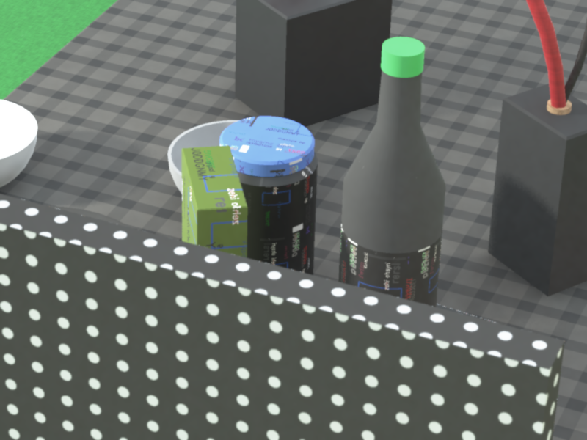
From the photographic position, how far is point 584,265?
165.8 centimetres

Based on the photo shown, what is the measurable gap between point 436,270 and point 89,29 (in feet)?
2.31

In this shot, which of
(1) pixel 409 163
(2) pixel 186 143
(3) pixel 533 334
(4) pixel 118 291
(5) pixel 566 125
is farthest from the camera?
(2) pixel 186 143

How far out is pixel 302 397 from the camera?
0.77 metres

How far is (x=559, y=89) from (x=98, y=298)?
85.9 centimetres

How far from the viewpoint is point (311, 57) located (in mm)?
1843

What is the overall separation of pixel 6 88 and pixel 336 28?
1.64m

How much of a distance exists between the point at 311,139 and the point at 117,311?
79.6 centimetres

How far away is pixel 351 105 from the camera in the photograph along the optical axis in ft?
6.25

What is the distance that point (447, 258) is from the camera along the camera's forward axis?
1697 mm

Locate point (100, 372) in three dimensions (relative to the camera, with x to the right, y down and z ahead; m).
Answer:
(-0.080, 0.063, 0.806)

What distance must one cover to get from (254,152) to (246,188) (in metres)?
0.03

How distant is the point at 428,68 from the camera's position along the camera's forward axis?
1.99m

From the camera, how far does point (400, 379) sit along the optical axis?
745mm

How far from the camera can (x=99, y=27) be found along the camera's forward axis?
2049 millimetres

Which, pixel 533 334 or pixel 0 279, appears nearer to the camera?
pixel 533 334

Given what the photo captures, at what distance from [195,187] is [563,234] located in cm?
34.0

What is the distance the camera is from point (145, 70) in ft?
6.47

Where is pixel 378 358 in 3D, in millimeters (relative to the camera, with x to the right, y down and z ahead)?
(32, 53, 744)

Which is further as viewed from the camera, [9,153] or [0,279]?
[9,153]

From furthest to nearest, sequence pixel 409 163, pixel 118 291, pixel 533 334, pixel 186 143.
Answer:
1. pixel 186 143
2. pixel 409 163
3. pixel 118 291
4. pixel 533 334

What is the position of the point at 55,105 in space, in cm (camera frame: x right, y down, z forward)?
(-23.3, -11.2, 190.6)
